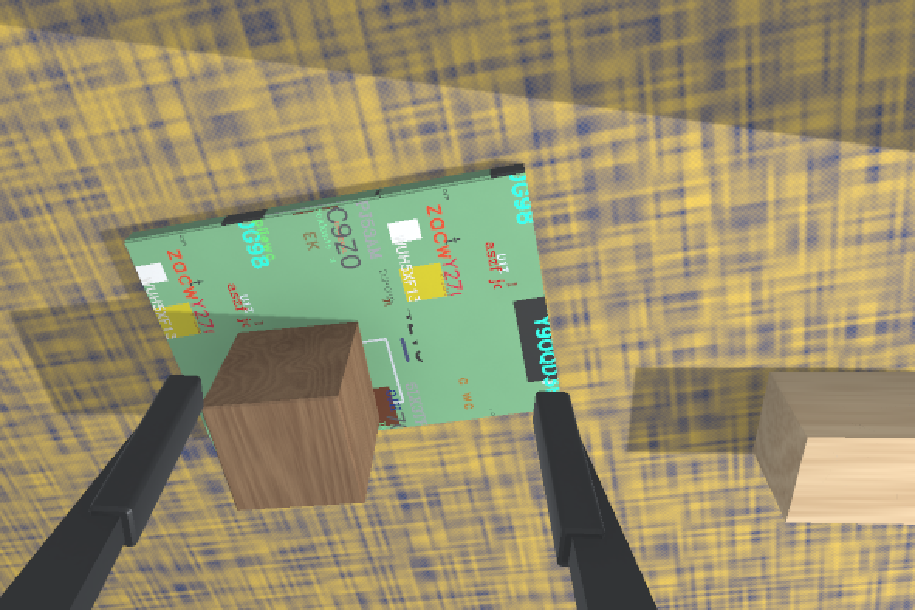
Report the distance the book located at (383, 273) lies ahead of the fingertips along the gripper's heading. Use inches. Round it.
8
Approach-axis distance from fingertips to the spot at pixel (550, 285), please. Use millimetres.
197
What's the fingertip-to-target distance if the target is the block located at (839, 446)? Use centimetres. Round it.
26
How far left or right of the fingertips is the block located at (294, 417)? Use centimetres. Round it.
left by 4
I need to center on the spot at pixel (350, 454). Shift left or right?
left
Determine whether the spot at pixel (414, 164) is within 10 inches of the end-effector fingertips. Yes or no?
yes
